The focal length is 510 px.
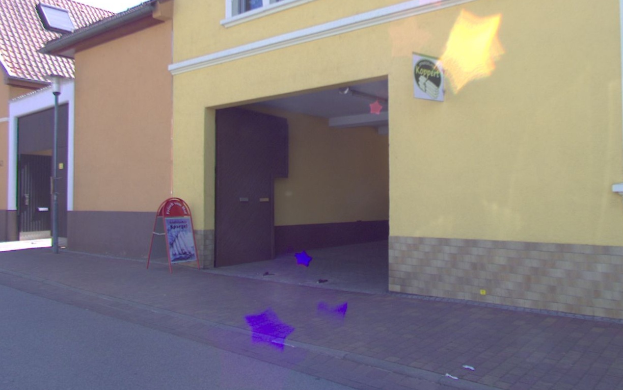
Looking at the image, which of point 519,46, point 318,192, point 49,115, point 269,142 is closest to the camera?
point 519,46

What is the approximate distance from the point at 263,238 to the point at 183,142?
279cm

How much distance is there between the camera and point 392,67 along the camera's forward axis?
766cm

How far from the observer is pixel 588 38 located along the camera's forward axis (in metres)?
5.94

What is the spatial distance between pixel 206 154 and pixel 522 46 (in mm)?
6458

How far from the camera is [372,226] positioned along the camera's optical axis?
15796 millimetres

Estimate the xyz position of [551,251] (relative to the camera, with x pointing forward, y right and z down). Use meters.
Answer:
(6.20, 2.98, 0.68)

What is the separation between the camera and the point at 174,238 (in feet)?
33.2

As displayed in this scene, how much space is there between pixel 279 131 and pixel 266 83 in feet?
10.3

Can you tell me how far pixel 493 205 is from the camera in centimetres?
667

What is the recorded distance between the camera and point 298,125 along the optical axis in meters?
13.5

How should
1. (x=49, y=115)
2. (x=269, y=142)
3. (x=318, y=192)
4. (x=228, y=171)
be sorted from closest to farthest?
(x=228, y=171)
(x=269, y=142)
(x=318, y=192)
(x=49, y=115)

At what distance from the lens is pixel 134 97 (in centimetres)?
1206

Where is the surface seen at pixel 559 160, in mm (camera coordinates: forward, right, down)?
(6162, 3074, -409)

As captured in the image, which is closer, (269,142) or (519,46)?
(519,46)

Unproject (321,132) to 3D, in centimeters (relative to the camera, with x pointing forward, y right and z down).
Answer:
(1413, 28, -171)

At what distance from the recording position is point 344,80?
846 cm

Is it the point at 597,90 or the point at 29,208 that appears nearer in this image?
the point at 597,90

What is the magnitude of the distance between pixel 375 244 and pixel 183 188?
6012mm

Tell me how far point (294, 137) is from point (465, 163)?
703 cm

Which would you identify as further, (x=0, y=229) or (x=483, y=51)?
(x=0, y=229)

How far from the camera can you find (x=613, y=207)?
5.80 metres

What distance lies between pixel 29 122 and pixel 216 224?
30.5ft
